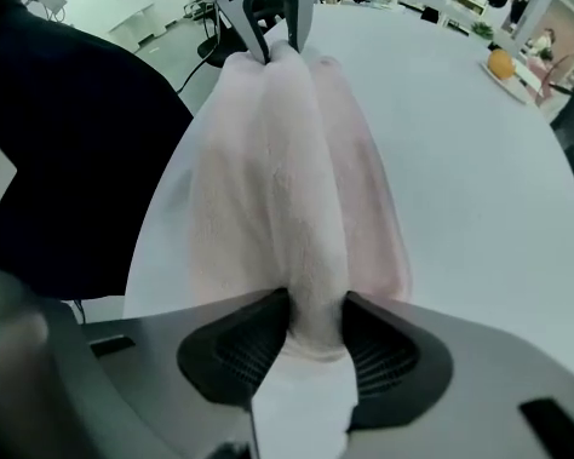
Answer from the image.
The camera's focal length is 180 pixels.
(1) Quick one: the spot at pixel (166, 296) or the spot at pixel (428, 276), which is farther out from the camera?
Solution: The spot at pixel (166, 296)
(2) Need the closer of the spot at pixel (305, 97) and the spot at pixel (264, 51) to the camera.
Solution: The spot at pixel (305, 97)
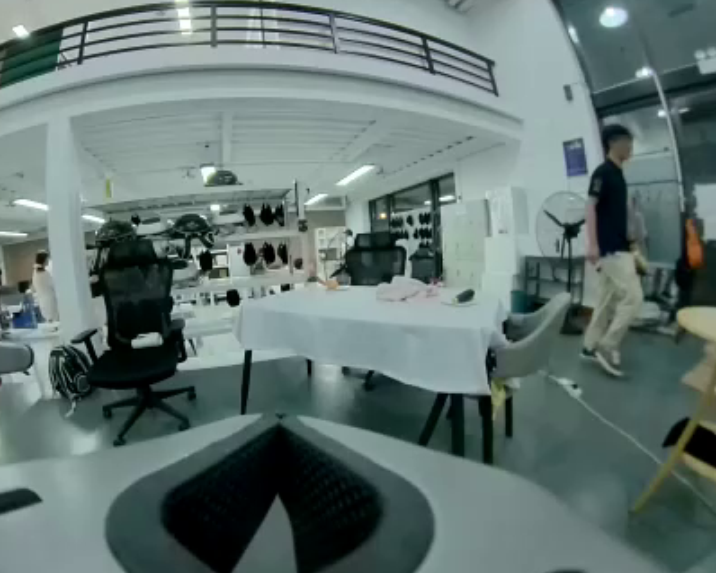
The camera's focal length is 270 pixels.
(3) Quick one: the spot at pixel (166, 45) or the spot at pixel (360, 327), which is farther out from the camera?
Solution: The spot at pixel (166, 45)
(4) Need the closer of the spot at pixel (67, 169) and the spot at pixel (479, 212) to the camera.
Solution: The spot at pixel (67, 169)
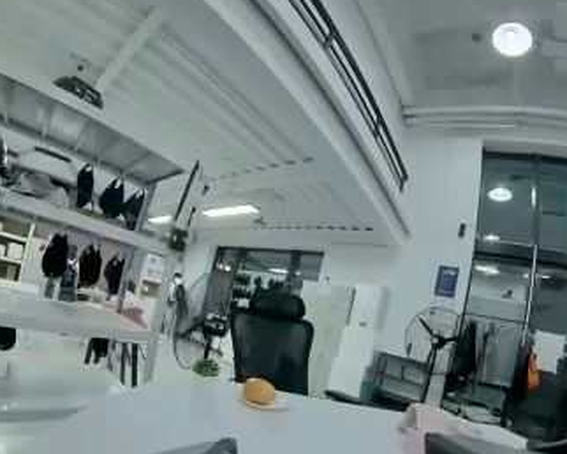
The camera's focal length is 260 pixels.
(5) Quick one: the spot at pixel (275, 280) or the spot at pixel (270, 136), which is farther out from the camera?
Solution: The spot at pixel (275, 280)
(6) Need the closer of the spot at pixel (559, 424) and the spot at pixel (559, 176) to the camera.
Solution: The spot at pixel (559, 424)
